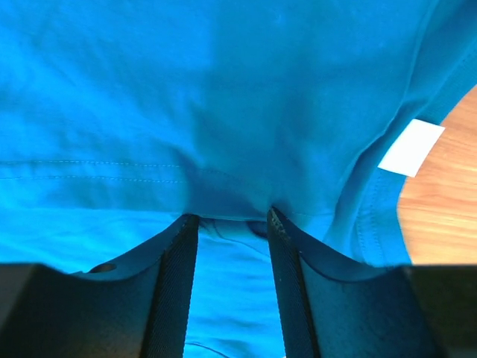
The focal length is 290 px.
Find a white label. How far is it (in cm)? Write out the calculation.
Position in the image: (411, 148)
Endpoints: (395, 172), (426, 122)
Span in the image = √((426 - 395)² + (172 - 122)²) = 59 px
Real span ≈ 2.6 cm
Depth = focal length × real span / span in the image = 290 × 2.6 / 59 = 12.8 cm
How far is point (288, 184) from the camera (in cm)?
13.9
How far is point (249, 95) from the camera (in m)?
0.120
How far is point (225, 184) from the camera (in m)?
0.139
